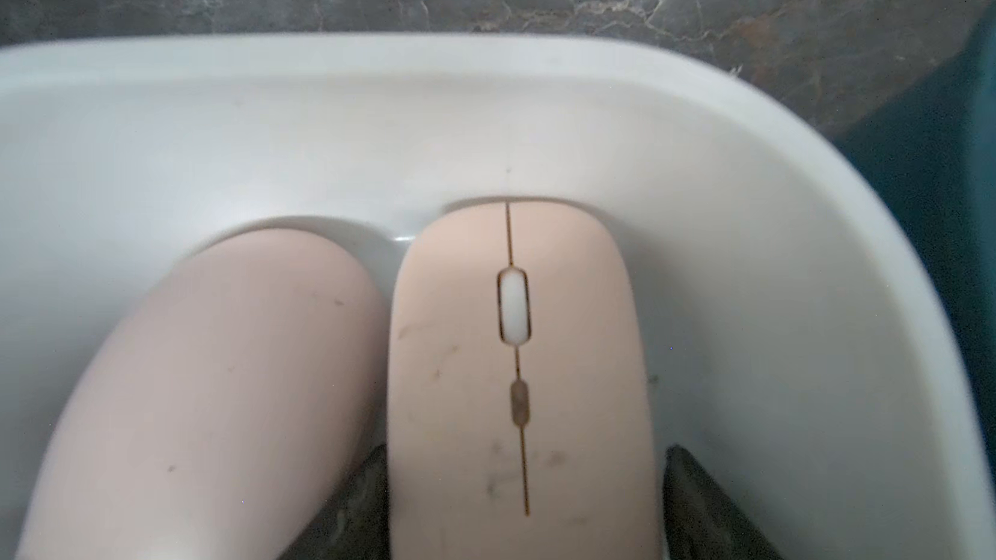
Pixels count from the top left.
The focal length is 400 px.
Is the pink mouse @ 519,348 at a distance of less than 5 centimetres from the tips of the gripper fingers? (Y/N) Y.
